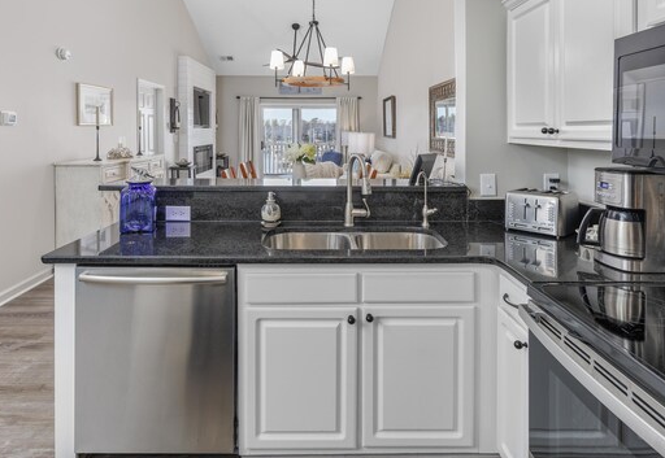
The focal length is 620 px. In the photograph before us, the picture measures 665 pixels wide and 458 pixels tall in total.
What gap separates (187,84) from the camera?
9576mm

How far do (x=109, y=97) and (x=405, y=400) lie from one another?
556cm

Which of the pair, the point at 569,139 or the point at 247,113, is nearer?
the point at 569,139

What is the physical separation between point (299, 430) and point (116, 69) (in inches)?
228

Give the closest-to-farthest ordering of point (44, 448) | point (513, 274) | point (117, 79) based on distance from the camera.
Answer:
1. point (513, 274)
2. point (44, 448)
3. point (117, 79)

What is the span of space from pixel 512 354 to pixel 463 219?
97 cm

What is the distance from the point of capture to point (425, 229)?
9.19 ft

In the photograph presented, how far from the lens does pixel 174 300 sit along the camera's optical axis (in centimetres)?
219

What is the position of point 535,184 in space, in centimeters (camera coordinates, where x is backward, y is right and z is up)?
(-294, 95, 21)

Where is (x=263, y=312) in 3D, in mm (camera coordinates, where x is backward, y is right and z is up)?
(-2217, -247, -294)

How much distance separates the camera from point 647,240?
198 centimetres

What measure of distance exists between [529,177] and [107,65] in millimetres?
5227

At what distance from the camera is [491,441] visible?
231 cm

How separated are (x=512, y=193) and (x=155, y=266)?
1534 mm

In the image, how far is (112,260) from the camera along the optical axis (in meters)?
2.17

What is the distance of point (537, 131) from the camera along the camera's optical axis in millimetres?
2563

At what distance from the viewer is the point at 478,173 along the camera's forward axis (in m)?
2.93

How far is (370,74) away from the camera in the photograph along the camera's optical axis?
468 inches

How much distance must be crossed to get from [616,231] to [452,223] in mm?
963

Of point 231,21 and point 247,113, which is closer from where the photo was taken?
point 231,21

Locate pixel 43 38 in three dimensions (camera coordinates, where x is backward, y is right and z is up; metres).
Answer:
(-5.18, -2.43, 1.61)

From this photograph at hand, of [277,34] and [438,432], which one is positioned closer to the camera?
[438,432]

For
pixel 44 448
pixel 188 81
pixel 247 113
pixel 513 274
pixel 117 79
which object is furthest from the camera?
pixel 247 113
